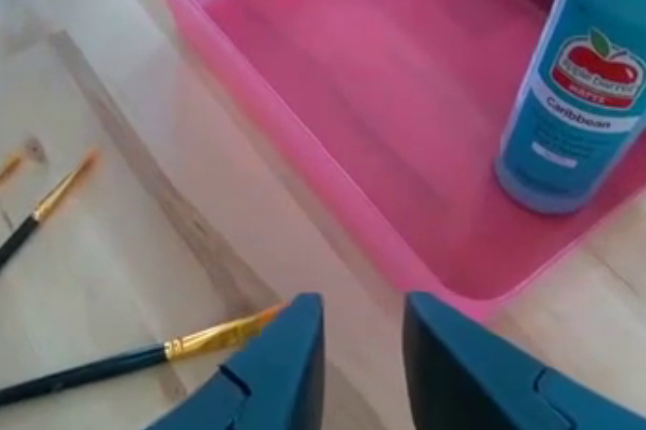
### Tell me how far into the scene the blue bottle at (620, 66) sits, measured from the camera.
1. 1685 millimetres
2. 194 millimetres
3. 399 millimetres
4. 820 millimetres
2

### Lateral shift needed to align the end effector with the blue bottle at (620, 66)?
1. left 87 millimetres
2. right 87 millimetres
2

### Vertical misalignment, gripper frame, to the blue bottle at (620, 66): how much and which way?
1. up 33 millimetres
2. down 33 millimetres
1

